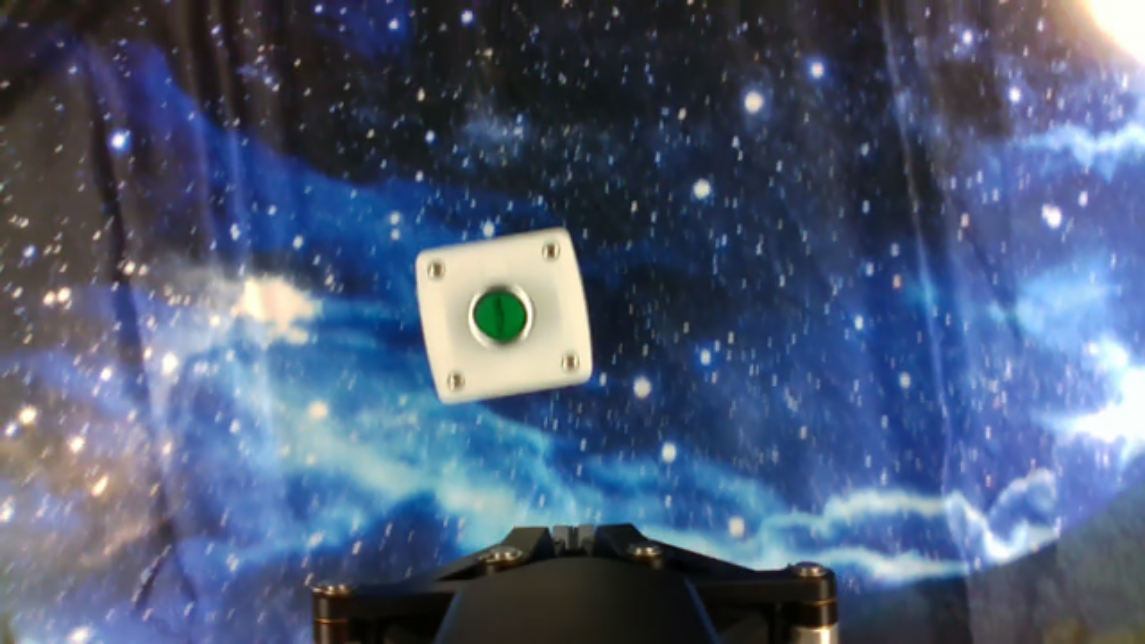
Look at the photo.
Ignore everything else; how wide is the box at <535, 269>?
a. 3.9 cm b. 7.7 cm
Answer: b. 7.7 cm
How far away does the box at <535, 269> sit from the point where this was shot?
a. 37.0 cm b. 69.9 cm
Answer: a. 37.0 cm
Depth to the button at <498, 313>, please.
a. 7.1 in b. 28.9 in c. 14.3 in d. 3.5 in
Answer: c. 14.3 in
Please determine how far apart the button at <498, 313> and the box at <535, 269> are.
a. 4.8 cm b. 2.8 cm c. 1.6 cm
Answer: b. 2.8 cm
